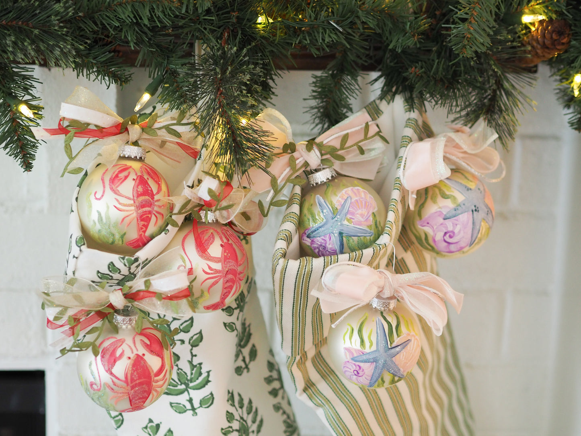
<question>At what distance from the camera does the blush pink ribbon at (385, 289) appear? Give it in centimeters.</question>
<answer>56.8 centimetres</answer>
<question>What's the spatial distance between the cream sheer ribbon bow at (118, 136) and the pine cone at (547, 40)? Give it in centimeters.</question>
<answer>41.6 centimetres</answer>
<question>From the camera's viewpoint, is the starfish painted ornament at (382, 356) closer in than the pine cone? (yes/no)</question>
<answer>yes</answer>
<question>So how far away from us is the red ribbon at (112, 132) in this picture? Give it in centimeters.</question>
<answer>56.3 centimetres</answer>
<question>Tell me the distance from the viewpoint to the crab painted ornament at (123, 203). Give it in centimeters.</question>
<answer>53.3 centimetres</answer>
